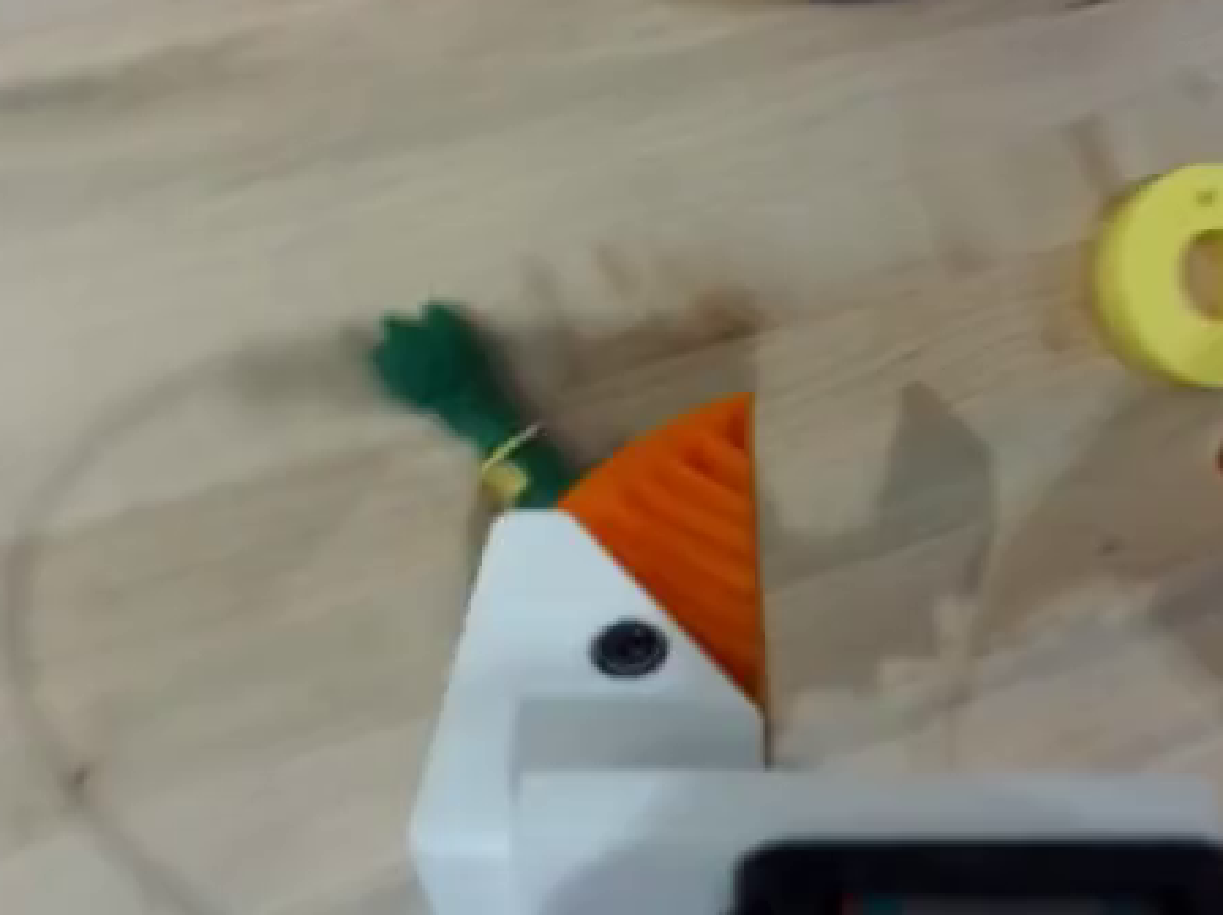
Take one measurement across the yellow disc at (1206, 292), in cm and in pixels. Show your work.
Physical size ≈ 9.0 cm
Edges: (1206, 164), (1206, 385)
Apparent size = 385 - 164 = 221 px
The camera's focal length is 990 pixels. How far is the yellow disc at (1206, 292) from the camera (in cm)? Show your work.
Depth = focal length × physical size / apparent size = 990 × 9.0 / 221 = 40.3 cm
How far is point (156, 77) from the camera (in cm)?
33.5
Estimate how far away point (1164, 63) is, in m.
0.440
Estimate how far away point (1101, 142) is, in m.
0.426
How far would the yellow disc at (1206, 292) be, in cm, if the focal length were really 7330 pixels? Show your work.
Depth = focal length × physical size / apparent size = 7330 × 9.0 / 221 = 298.5 cm
